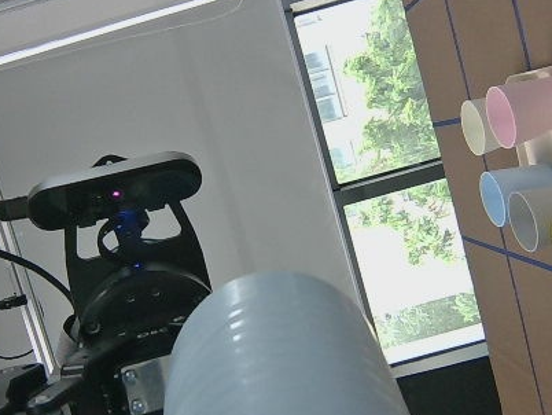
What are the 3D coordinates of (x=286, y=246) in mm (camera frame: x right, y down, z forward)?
(37, 141, 2276)

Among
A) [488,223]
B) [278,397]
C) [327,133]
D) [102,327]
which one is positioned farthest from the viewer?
[327,133]

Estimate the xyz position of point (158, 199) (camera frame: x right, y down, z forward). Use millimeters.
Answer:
(-60, -4, 321)

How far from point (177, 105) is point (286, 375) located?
6.987 feet

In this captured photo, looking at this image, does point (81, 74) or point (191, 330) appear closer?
point (191, 330)

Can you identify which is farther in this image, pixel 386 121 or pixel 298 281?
pixel 386 121

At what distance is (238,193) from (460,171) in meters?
1.11

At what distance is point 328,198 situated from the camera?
2262 mm

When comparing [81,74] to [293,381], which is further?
[81,74]

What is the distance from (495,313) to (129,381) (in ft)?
3.84

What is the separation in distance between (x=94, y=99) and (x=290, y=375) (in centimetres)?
218.3

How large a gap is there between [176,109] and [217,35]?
0.946 feet

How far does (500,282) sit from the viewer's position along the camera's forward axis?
1.21 m

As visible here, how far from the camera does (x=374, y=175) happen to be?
238.5 centimetres

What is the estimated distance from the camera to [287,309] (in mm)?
154

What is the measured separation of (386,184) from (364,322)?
2.25 metres

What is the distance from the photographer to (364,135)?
237.8cm

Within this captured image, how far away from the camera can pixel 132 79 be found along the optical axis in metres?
2.18

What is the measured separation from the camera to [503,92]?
0.75m

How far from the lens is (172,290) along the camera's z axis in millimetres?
302

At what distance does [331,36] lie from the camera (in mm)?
2333

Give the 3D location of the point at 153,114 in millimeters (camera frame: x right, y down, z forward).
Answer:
(-426, -321, 2197)

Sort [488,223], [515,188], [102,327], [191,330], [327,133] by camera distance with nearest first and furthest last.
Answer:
[191,330]
[102,327]
[515,188]
[488,223]
[327,133]
